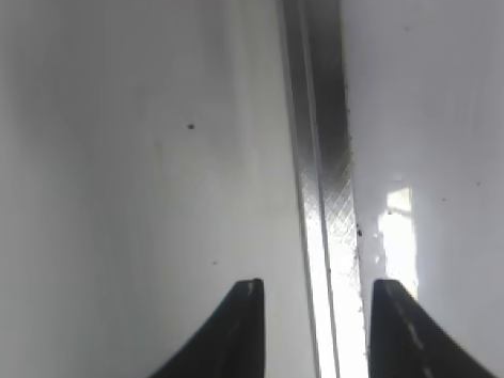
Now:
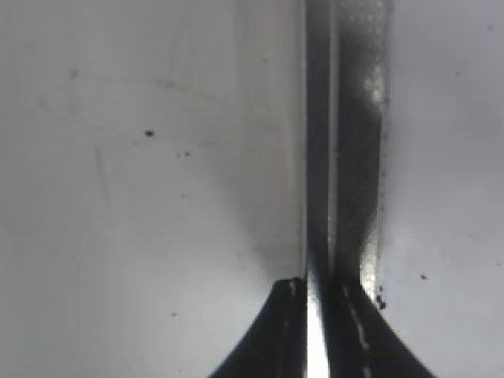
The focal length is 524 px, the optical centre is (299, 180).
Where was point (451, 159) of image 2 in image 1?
[402, 132]
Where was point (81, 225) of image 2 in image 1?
[151, 199]
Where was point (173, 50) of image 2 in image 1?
[207, 73]
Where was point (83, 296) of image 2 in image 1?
[154, 251]
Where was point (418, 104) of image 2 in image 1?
[373, 95]
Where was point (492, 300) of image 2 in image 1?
[447, 236]
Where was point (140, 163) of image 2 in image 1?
[189, 151]
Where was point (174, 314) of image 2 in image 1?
[217, 262]
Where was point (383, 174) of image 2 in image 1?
[355, 146]
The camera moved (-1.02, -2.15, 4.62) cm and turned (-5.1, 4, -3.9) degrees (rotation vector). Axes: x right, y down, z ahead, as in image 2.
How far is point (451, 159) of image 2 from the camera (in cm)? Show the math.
Match in image 1: (402, 132)
Lens distortion: small
With the camera's turn undone = (402, 132) rotated by (5.1, -4, 3.9) degrees = (370, 91)
Disparity in x = 370 - 451 = -81 px
Pixels from centre = 370 - 299 = 71 px
Depth = (focal length * move right - pixels from centre * move ahead) / disparity = (524 * (-1.02) - 71 * 4.62) / (-81) = (-534.48 - 328.02) / (-81) = -862.5 / (-81) = 10.6 cm
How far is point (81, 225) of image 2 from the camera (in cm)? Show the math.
Match in image 1: (151, 199)
Lens distortion: small
With the camera's turn undone = (151, 199) rotated by (5.1, -4, 3.9) degrees = (111, 141)
Disparity in y = 141 - 225 = -84 px
Pixels from centre = 141 - 180 = -39 px
Depth = (focal length * move down - pixels from centre * move ahead) / disparity = (524 * (-2.15) - (-39) * 4.62) / (-84) = (-1126.6 - (-180.18)) / (-84) = -946.42 / (-84) = 11.3 cm
